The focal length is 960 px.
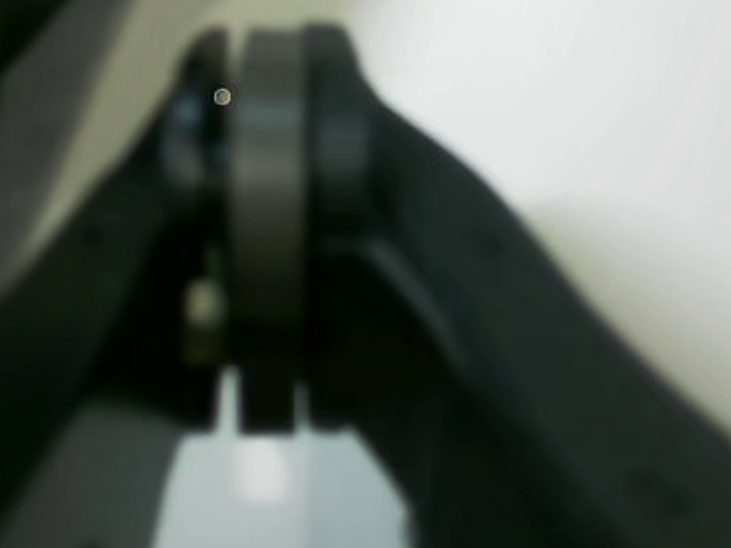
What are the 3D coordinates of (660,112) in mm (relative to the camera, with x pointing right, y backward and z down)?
(42, -140, -24)

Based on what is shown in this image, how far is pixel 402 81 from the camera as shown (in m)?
0.152

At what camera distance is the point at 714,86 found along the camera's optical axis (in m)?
0.137

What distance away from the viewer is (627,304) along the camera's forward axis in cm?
14.5

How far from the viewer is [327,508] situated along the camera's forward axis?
0.166 meters

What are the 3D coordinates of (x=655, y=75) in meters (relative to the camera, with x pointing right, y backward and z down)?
(0.042, -0.140, -0.029)

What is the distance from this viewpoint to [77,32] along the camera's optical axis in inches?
6.84

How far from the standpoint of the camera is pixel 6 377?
2.64 inches

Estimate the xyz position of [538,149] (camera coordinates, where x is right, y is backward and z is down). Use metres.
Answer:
(0.026, -0.147, -0.019)

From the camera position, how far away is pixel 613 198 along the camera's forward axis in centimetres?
14.4

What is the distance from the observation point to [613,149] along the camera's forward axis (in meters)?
0.143

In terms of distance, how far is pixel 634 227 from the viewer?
14.4 cm
